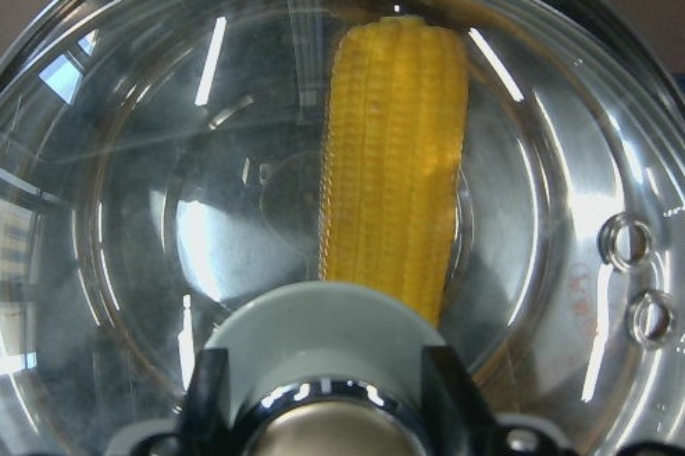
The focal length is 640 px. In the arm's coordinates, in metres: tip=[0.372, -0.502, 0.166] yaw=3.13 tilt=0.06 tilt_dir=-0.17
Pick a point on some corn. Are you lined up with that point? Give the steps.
Corn: pixel (398, 102)
Going straight down, the gripper lands at: (324, 381)
Gap right in the image ≈ 0.027 m
Gap up in the image ≈ 0.067 m
Image right, in the arm's axes = (cos(yaw), sin(yaw)) = (cos(3.13), sin(3.13)) = (-1.000, 0.012)
Image up, in the arm's axes = (-sin(yaw), cos(yaw)) = (-0.012, -1.000)
Move = gap right × image right + gap up × image up = 0.027 × (-1.000, 0.012) + 0.067 × (-0.012, -1.000) = (-0.028, -0.067) m
Target = tip + move = (0.372, -0.502) + (-0.028, -0.067) = (0.344, -0.569) m
Distance to move = √((-0.028)² + (-0.067)²) = 0.073 m
Lined up (within 0.02 m)? 0.073 ≥ 0.02, so no
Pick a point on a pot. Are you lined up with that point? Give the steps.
Pot: pixel (125, 196)
Going straight down, the gripper lands at: (324, 381)
Gap right in the image ≈ -0.076 m
Gap up in the image ≈ 0.031 m
Image right, in the arm's axes = (cos(yaw), sin(yaw)) = (cos(3.13), sin(3.13)) = (-1.000, 0.012)
Image up, in the arm's axes = (-sin(yaw), cos(yaw)) = (-0.012, -1.000)
Move = gap right × image right + gap up × image up = -0.076 × (-1.000, 0.012) + 0.031 × (-0.012, -1.000) = (0.076, -0.032) m
Target = tip + move = (0.372, -0.502) + (0.076, -0.032) = (0.448, -0.534) m
Distance to move = √(0.076² + (-0.032)²) = 0.082 m
Lined up (within 0.02 m)? 0.082 ≥ 0.02, so no
